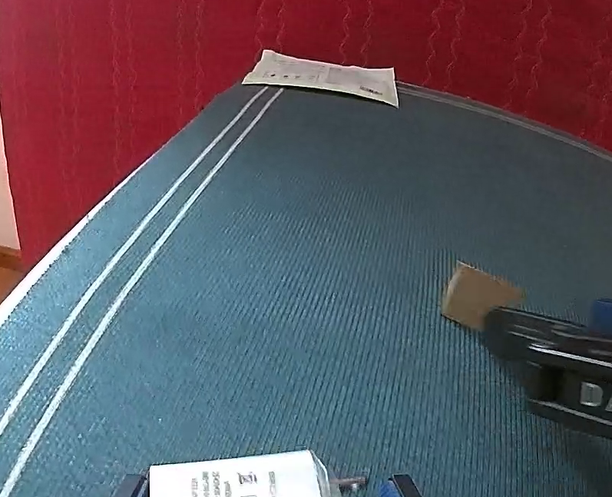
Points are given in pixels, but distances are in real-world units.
Between the point at column 431, row 5 and the point at column 453, row 334, the distance is 42 centimeters.
Of the point at column 453, row 334 and the point at column 14, row 432, the shallower in depth is the point at column 14, row 432.
The point at column 337, row 382 sits 16 centimeters from the camera.
A string stretched from the point at column 605, row 134 to the point at column 200, row 21 would measure 49 centimeters.
A straight line from the point at column 14, row 432 to the point at column 362, row 411 would be 12 centimeters long.
From the viewpoint of this photo, the point at column 362, row 411 is 15 centimeters away.
Looking through the camera, the point at column 200, row 21 is about 52 centimeters away.
From the viewpoint of this photo, the point at column 431, row 5 is 47 centimeters away.
